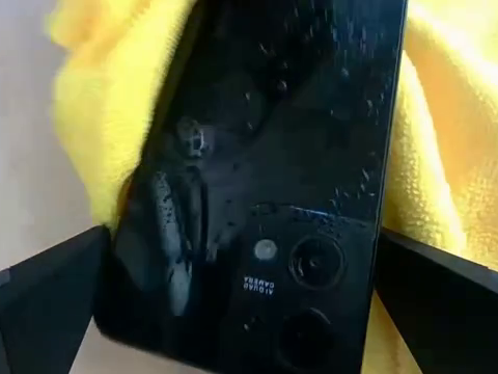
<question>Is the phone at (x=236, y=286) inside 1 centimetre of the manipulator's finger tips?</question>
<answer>no</answer>
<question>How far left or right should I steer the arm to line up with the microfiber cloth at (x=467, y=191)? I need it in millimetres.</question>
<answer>74 millimetres right</answer>
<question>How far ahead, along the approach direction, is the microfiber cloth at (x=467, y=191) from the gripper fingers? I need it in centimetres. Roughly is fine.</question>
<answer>roughly 1 centimetre</answer>
